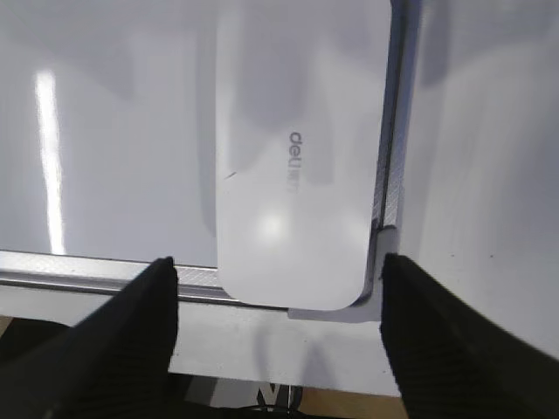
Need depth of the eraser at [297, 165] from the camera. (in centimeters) The depth of the eraser at [297, 165] is 16.0 cm.
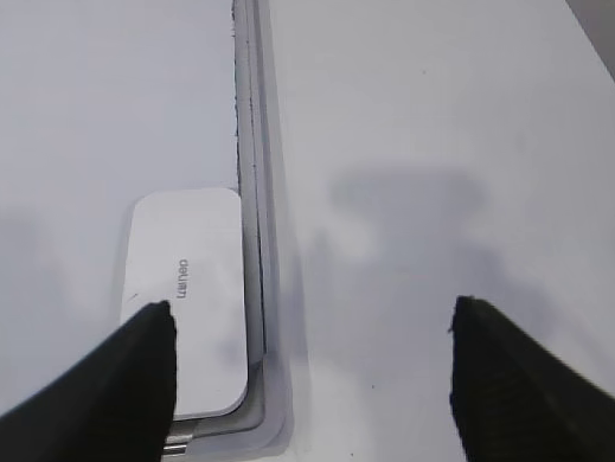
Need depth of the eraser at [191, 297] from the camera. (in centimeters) The depth of the eraser at [191, 297] is 28.6 cm.
